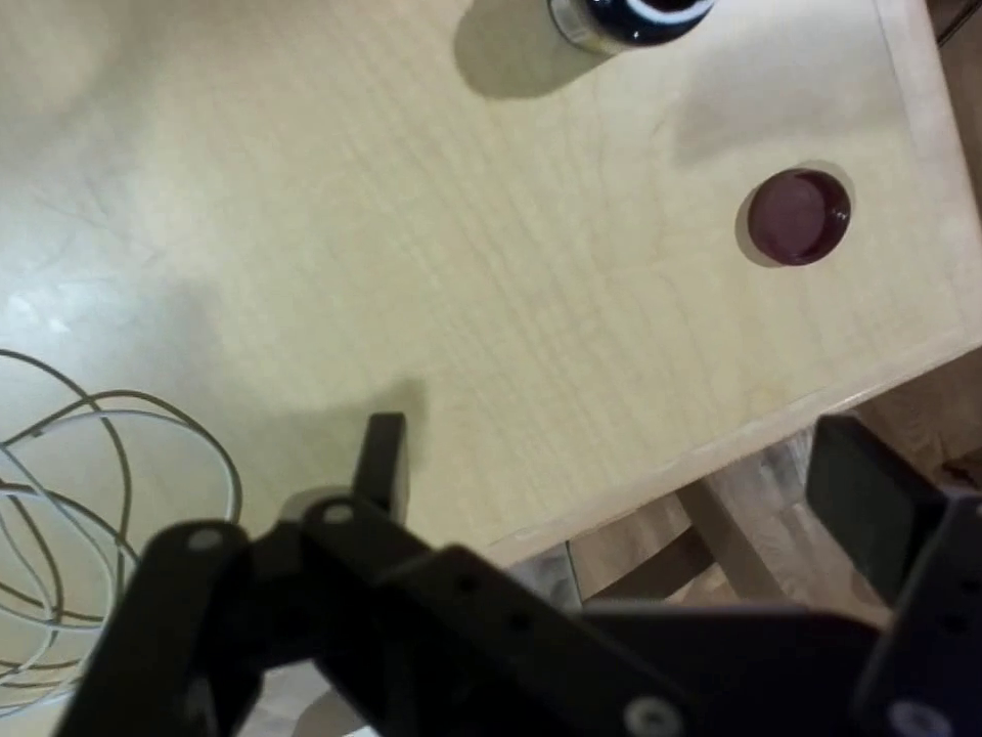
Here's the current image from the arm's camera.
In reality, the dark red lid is 1.7 inches wide.
